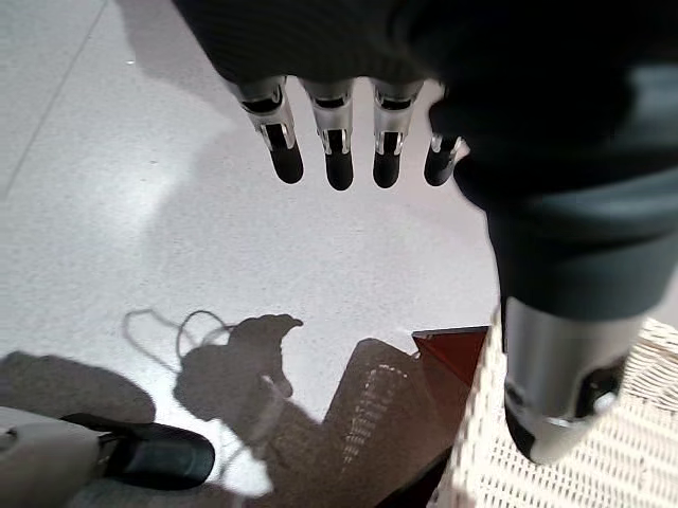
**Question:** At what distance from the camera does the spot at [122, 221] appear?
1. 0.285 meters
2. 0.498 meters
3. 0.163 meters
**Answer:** 2

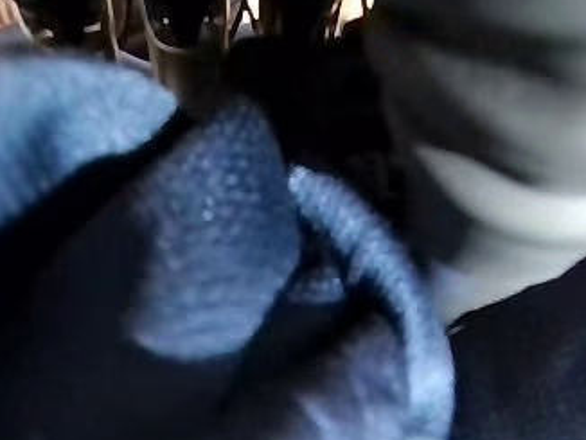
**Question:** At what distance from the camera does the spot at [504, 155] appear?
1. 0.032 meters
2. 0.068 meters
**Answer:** 2

